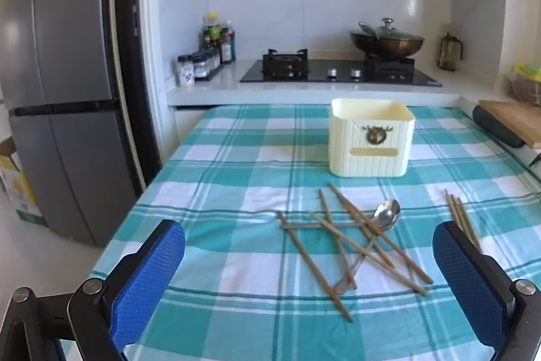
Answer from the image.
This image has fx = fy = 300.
(1) How far does the chopstick at pixel (318, 274) lie from the point of view of this shot? (Unit: centimetres) Answer in JSON.
Solution: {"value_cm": 36.4}
(2) How far does the cream utensil holder box at pixel (369, 133) lie from the point of view of this shot? (Unit: centimetres) Answer in JSON.
Solution: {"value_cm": 54.2}
(3) Would a ruler show the cream utensil holder box at pixel (369, 133) as wider than 20 cm? Answer in JSON.
Solution: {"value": false}
